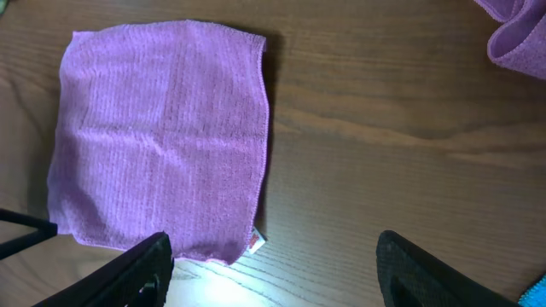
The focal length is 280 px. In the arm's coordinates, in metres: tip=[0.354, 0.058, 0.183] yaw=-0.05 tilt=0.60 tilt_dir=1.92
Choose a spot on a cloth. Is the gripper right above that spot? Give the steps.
Cloth: pixel (158, 169)
Going straight down, the gripper lands at: (319, 209)
Offset right in the image ≈ -0.191 m
Offset up in the image ≈ 0.042 m
Image right, in the arm's axes = (cos(yaw), sin(yaw)) = (cos(-0.05), sin(-0.05)) = (0.999, -0.050)
Image up, in the arm's axes = (-sin(yaw), cos(yaw)) = (0.050, 0.999)
Move = offset right × image right + offset up × image up = -0.191 × (0.999, -0.050) + 0.042 × (0.050, 0.999) = (-0.189, 0.052) m
Target = tip + move = (0.354, 0.058) + (-0.189, 0.052) = (0.165, 0.110) m
Length of the move = √((-0.189)² + 0.052²) = 0.196 m
Lined up (within 0.02 m)? 0.196 ≥ 0.02, so no
